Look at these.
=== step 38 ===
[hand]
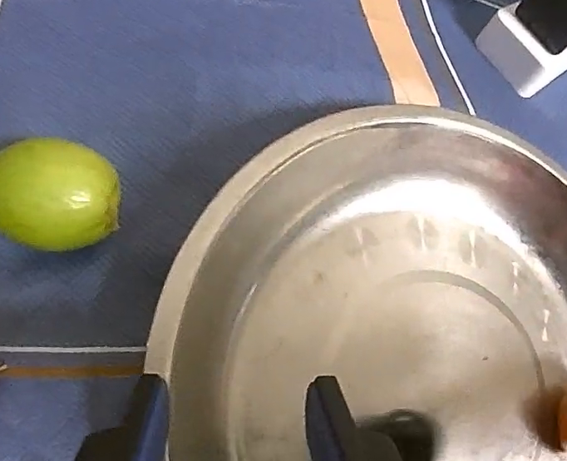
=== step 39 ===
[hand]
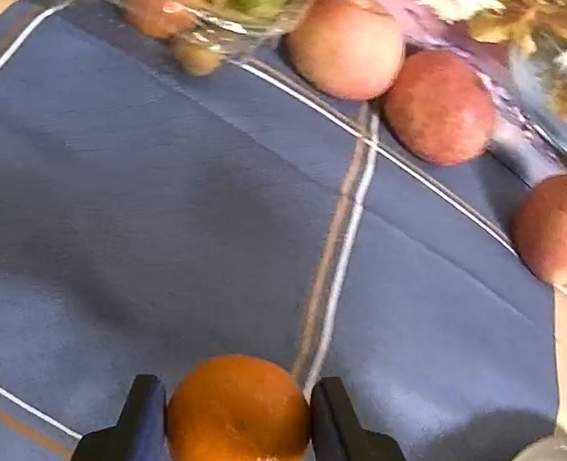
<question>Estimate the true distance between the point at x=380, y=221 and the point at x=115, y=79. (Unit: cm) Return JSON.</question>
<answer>{"estimate_cm": 16.2}</answer>
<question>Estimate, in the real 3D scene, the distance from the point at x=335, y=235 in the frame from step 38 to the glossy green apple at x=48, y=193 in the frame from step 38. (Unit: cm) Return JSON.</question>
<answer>{"estimate_cm": 10.7}</answer>
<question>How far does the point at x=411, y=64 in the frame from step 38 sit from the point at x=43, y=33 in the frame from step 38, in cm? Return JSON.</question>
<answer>{"estimate_cm": 18.1}</answer>
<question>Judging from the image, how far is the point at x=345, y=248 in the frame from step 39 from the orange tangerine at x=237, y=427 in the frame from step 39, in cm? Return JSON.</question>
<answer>{"estimate_cm": 16.6}</answer>
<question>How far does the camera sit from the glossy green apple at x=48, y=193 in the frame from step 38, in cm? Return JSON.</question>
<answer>{"estimate_cm": 14.6}</answer>
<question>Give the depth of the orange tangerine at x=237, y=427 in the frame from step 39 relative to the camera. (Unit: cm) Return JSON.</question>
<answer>{"estimate_cm": 10.6}</answer>
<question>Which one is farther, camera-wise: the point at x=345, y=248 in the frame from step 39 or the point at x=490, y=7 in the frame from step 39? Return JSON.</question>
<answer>{"estimate": "point at x=490, y=7 in the frame from step 39"}</answer>
